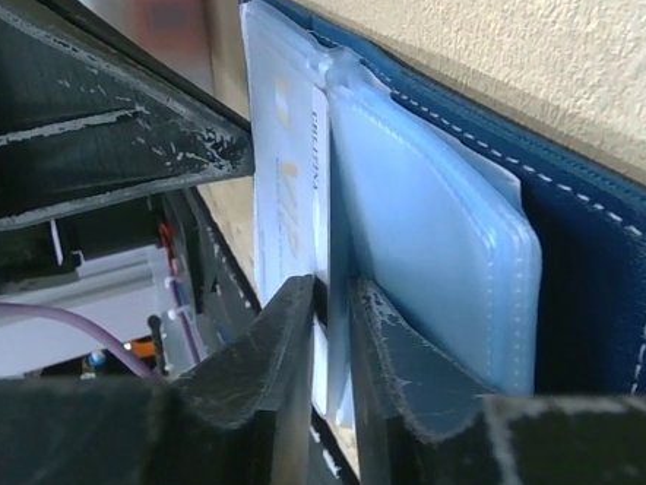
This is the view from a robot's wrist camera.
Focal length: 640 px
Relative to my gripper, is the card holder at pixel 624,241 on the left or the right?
right
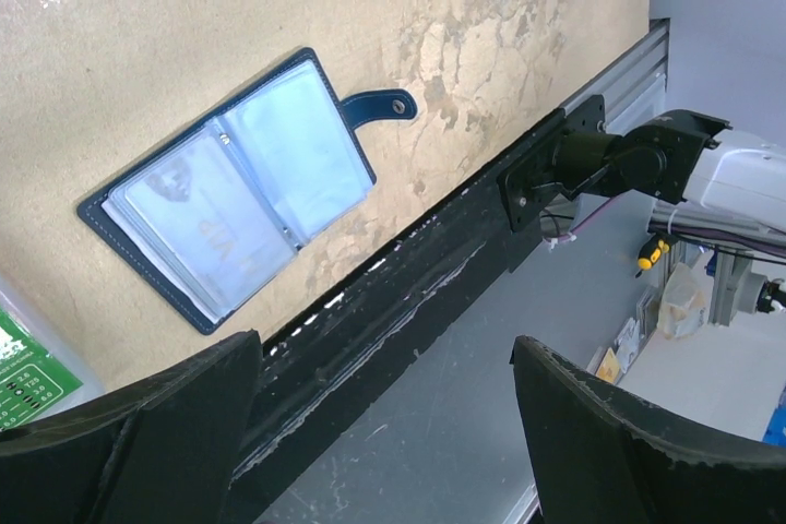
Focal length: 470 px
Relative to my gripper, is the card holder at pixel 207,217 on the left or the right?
left
